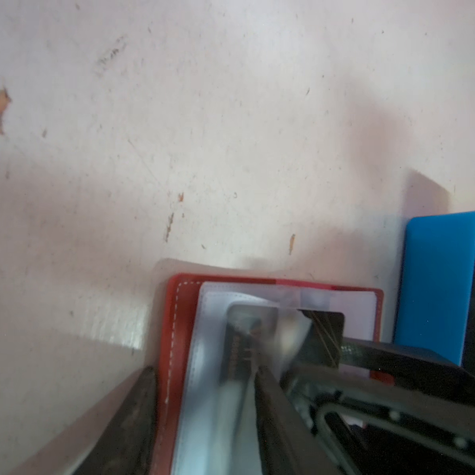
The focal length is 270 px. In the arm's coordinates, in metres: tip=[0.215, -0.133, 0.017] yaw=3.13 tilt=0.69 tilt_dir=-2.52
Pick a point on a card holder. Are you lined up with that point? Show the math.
Card holder: pixel (180, 329)
Where the gripper would land, going straight down: (197, 380)
Error right in the image ~ -0.004 m
Error up in the image ~ 0.019 m
Image right, in the arm's axes = (cos(yaw), sin(yaw)) = (cos(3.13), sin(3.13)) = (-1.000, 0.012)
Image up, in the arm's axes = (-sin(yaw), cos(yaw)) = (-0.012, -1.000)
Move = error right * image right + error up * image up = -0.004 * (-1.000, 0.012) + 0.019 * (-0.012, -1.000) = (0.004, -0.019) m
Goal = tip + move = (0.215, -0.133) + (0.004, -0.019) = (0.219, -0.152) m
Distance to move = sqrt(0.004**2 + (-0.019)**2) = 0.019 m
Lined up (within 0.02 m)? 0.019 < 0.02, so yes
